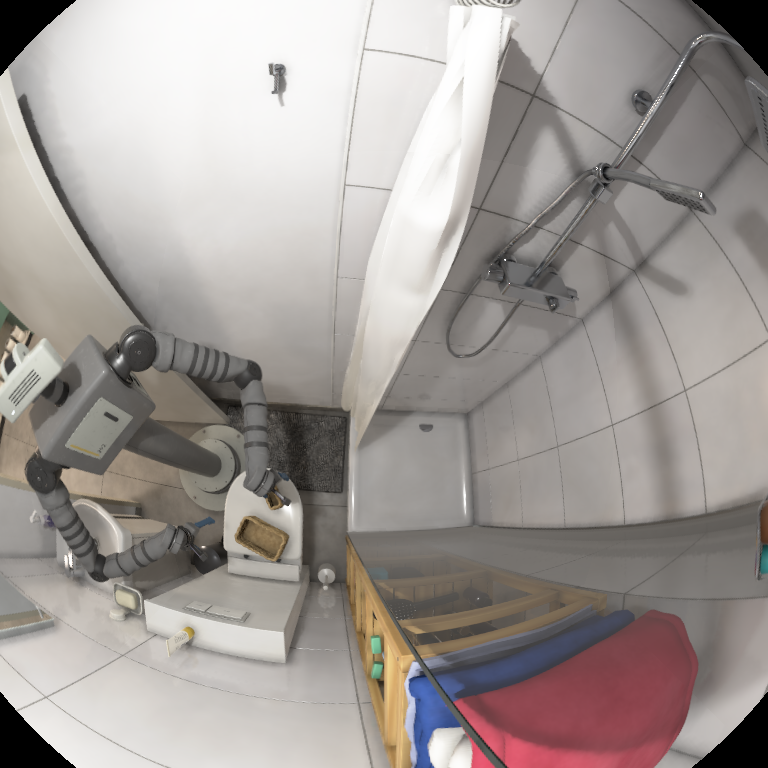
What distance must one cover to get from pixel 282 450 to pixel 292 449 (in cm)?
6.4

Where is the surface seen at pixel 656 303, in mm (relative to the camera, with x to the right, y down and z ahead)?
(804, -237, 589)

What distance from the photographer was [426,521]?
1.632 m

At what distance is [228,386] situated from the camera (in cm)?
153.6

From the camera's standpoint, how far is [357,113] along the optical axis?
374 mm

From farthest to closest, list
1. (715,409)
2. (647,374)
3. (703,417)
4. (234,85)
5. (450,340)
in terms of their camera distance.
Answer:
1. (450,340)
2. (647,374)
3. (703,417)
4. (715,409)
5. (234,85)

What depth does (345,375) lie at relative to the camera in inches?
52.38

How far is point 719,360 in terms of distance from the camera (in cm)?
38.6

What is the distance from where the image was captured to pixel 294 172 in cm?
48.9

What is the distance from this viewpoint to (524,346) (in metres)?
1.135

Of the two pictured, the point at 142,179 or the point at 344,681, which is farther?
the point at 344,681

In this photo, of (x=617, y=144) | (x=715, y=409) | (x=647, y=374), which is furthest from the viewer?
(x=647, y=374)

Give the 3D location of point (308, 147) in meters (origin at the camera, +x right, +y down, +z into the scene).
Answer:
(-0.148, -0.463, 0.438)

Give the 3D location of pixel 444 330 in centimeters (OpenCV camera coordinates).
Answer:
(21.9, -19.4, 104.7)

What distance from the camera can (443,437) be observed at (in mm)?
1868

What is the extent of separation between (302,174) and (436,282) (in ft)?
1.203

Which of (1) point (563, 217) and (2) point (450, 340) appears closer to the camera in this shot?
(1) point (563, 217)

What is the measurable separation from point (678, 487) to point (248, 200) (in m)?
1.301

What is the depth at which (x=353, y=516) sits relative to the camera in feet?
5.131

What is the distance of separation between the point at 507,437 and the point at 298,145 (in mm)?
1484

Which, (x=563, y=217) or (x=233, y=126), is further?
(x=563, y=217)

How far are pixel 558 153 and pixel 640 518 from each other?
3.214 ft

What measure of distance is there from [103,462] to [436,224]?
1038mm
